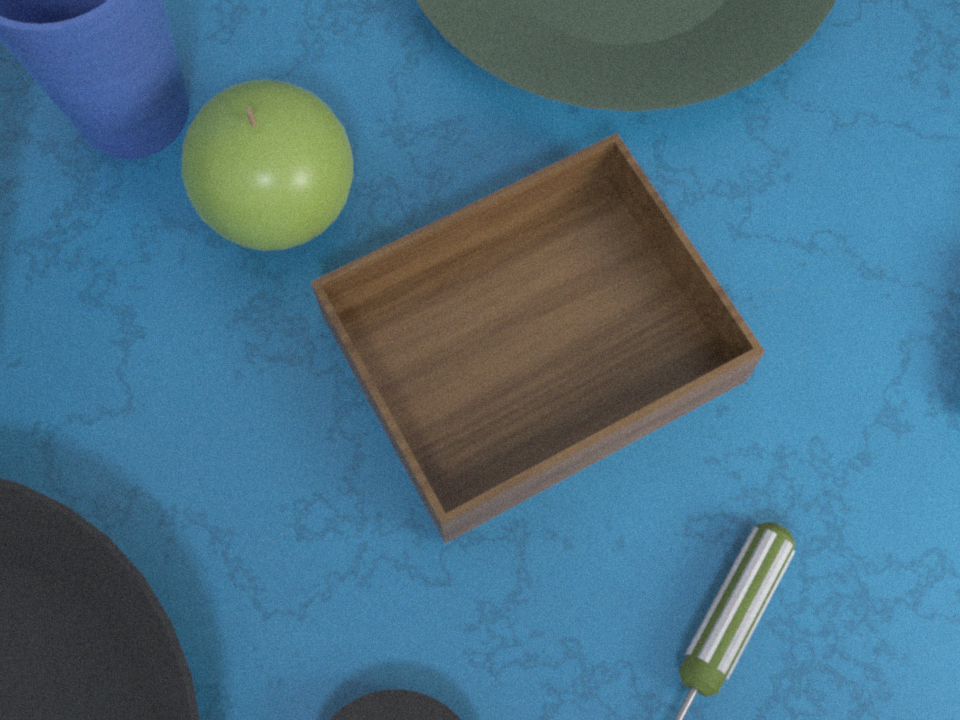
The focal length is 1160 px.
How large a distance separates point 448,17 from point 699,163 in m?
0.137

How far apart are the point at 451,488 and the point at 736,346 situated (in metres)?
0.134

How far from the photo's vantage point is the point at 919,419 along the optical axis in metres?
0.498

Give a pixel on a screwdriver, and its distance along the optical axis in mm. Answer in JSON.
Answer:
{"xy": [735, 611], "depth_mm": 453}

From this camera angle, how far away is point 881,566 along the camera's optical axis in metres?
0.476

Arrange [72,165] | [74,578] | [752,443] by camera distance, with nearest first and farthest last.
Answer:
[74,578] → [752,443] → [72,165]

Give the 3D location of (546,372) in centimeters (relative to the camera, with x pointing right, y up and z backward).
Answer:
(2.9, -0.5, -50.3)

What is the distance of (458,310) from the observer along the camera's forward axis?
51.4cm

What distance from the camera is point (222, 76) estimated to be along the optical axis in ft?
1.840

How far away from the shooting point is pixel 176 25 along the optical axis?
57.1cm

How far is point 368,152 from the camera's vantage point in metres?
0.546

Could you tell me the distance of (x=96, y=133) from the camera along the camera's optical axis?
0.521 meters

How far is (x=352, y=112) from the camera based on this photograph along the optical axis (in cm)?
55.3

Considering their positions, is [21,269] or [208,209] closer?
[208,209]

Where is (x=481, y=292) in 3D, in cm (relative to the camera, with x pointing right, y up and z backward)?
(0.1, 3.0, -51.7)

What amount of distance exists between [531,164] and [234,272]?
0.146 m

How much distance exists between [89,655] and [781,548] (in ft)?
0.914

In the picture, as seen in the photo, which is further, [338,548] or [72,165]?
[72,165]
